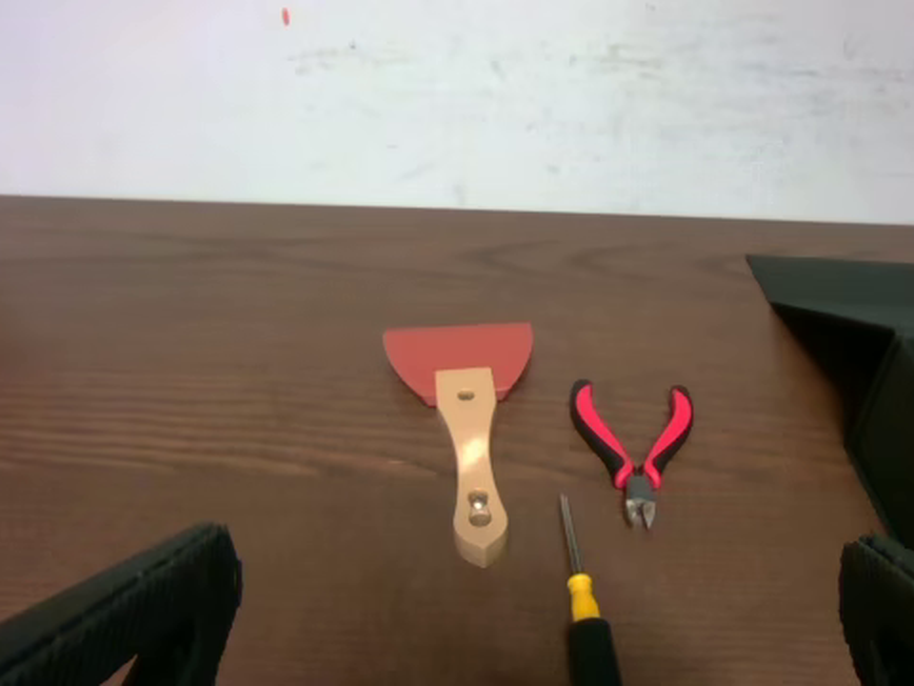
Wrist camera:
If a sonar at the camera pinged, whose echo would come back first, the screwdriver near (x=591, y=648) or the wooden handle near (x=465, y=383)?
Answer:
the screwdriver
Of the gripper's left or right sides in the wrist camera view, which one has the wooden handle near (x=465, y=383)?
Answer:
left
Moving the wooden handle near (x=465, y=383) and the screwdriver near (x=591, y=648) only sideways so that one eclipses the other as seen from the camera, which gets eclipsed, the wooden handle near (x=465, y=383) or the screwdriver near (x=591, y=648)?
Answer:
the wooden handle
